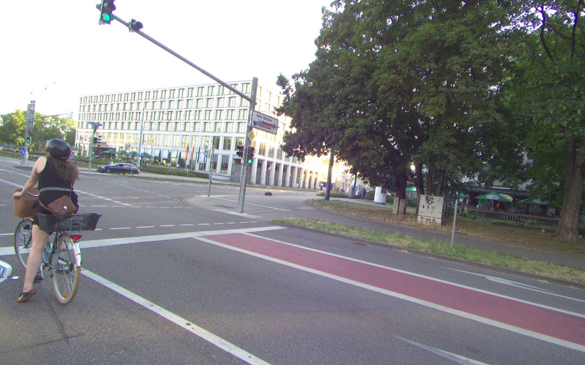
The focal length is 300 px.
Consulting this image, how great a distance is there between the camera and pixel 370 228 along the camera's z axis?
13839 millimetres

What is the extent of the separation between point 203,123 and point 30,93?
56.0 metres

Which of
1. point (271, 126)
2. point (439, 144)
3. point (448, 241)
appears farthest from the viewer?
point (271, 126)

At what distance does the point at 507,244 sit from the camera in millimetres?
13049

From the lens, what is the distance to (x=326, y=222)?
46.9ft

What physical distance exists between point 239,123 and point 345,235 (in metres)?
63.3

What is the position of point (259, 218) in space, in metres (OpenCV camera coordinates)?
(-1.58, 1.21, 13.67)

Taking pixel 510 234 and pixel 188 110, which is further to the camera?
pixel 188 110

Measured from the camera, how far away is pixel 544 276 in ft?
26.1

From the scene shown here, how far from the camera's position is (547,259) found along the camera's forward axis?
35.7 feet

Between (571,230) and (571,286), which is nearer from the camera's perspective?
(571,286)

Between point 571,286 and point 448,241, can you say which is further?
point 448,241

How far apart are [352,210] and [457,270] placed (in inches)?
465

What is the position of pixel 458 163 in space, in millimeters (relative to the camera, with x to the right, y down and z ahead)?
(6818, -1081, 12449)

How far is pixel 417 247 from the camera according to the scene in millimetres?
9823

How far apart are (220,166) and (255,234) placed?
216 ft

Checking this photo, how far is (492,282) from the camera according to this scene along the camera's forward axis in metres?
6.96

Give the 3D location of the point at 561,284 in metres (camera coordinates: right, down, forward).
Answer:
(6.86, 2.33, 7.72)

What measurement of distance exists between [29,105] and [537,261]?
4794 cm

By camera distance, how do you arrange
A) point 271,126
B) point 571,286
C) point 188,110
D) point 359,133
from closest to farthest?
point 571,286 → point 359,133 → point 271,126 → point 188,110

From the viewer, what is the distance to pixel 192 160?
68.6 metres

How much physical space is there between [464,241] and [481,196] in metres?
37.5

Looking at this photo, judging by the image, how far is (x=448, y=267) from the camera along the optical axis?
26.7 feet
